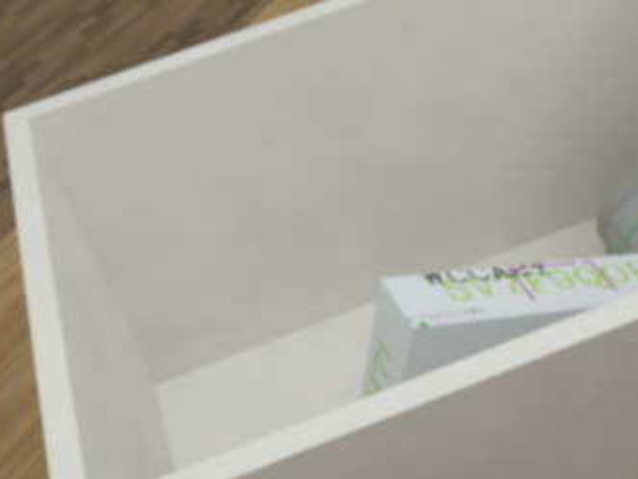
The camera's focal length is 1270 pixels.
Say the depth of the point at (268, 476). No need to be exact. Answer: 47 centimetres.
Give the depth of the point at (262, 49) relative to the camera. No need to be exact. Answer: 70 centimetres.
How much further away from here is the point at (423, 64) than the point at (512, 282)? No need to be exact. Answer: 17 centimetres.
